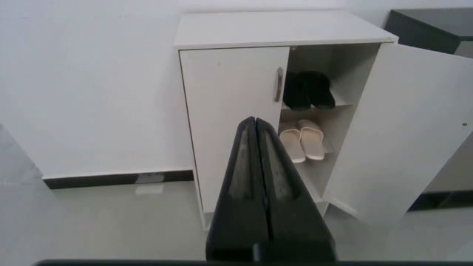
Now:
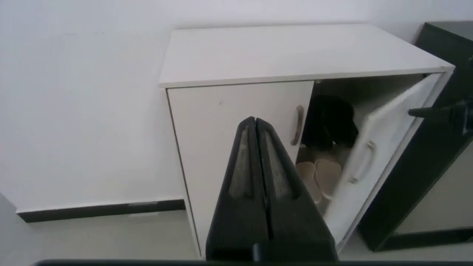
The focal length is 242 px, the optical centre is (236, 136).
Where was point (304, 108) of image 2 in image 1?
[283, 69]
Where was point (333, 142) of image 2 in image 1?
[312, 105]
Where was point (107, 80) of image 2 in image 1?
[127, 57]
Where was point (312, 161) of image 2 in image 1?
[298, 128]
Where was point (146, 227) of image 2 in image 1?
[155, 194]
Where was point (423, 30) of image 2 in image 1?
[390, 16]
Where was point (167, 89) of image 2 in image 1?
[179, 50]
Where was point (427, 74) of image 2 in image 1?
[380, 44]
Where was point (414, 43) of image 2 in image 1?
[382, 26]
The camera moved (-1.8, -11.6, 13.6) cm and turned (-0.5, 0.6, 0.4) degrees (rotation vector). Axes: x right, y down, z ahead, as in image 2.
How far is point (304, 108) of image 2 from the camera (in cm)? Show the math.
Same point in image 1: (283, 69)
Lens distortion: small
Corrected for the turn = (283, 69) rotated by (0.5, -0.6, -0.4) degrees = (280, 67)
Parallax in y = 67 - 108 = -41 px
Pixels from centre = 67 - 136 = -69 px
Depth = (focal length * move down - pixels from centre * move ahead) / parallax = (242 * (-11.6) - (-69) * 13.6) / (-41) = (-2807.2 - (-938.4)) / (-41) = -1868.8 / (-41) = 45.6 cm
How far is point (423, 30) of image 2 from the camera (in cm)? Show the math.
Same point in image 1: (390, 16)
Lens distortion: small
Corrected for the turn = (390, 16) rotated by (0.5, -0.6, -0.4) degrees = (386, 13)
Parallax in x = 386 - 423 = -37 px
Pixels from centre = 386 - 236 = 150 px
Depth = (focal length * move right - pixels from centre * move ahead) / parallax = (242 * (-1.8) - 150 * 13.6) / (-37) = (-435.6 - 2040) / (-37) = -2475.6 / (-37) = 66.9 cm
